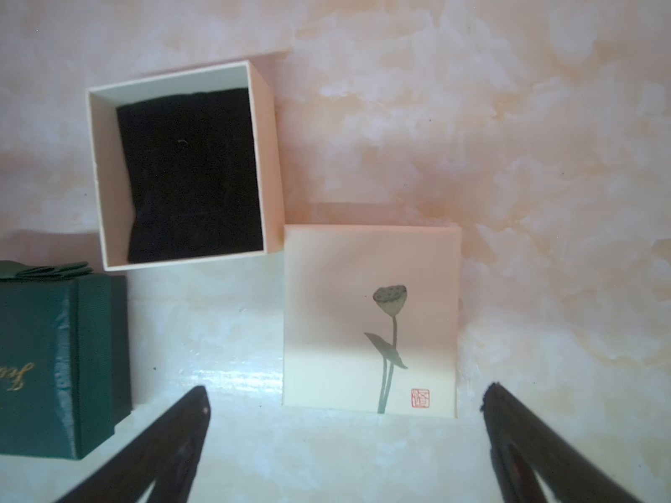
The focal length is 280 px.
Compared with the green jewelry box seen at 22,365, is the surface at 154,485 closer to the camera? Reply YES or NO.
Answer: YES
Compute the depth of the surface at 373,382 in camera coordinates. Tell me briefly.
Answer: Depth: 0.139 m.
i need the depth for the cream lift-off lid jewelry box seen at 103,175
Tell me briefly.
Answer: Estimated at 0.149 m.
Depth estimate for the surface at 151,314, please. Tell me briefly.
Answer: 0.176 m from the camera.
What's the range from the camera to the surface at 72,294? Tell me briefly.
Answer: Estimated at 0.142 m.
